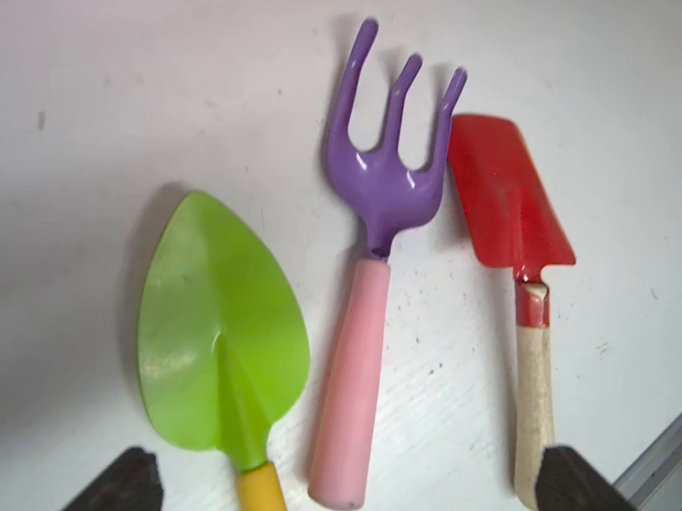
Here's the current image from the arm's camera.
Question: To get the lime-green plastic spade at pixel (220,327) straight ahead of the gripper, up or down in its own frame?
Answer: Down.

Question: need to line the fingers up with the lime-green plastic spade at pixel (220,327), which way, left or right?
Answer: Left.

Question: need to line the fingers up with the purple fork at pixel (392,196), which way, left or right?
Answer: Right.

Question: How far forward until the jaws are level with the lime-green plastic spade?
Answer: Approx. 9.8cm.

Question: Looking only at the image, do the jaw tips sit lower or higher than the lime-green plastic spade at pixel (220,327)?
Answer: Lower.

